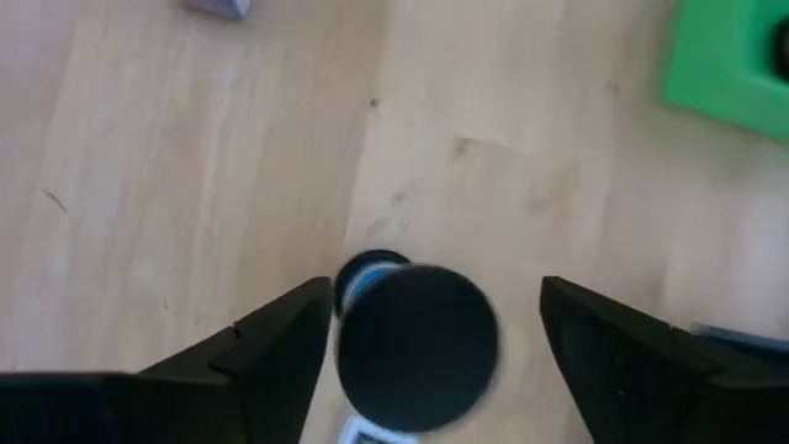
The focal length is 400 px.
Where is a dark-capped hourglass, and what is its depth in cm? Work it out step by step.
Pixel: (416, 349)
Edges: (337, 345), (498, 345)
Size in pixels = 498 − 337 = 161 px
Actual size ≈ 4.3 cm
Depth = focal length × actual size ÷ size in pixels = 400 × 4.3 ÷ 161 = 10.7 cm
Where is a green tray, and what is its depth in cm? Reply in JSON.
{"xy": [727, 62], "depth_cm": 19.1}
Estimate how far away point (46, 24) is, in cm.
18.0
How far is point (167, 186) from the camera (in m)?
0.187
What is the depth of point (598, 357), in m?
0.081
